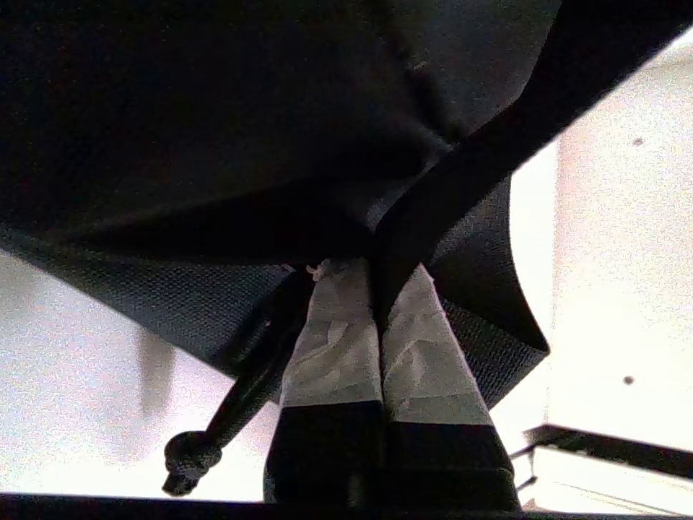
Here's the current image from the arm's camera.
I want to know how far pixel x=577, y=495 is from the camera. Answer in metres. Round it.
0.55
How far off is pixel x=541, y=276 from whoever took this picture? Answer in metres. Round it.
0.61
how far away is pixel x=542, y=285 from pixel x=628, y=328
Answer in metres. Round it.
0.11
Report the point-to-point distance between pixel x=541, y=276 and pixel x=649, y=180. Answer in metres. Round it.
0.19
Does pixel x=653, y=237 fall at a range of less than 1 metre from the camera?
Yes.
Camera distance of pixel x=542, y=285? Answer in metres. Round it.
0.62
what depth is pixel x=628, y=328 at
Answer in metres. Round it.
0.59
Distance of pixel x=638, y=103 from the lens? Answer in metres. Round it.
0.64
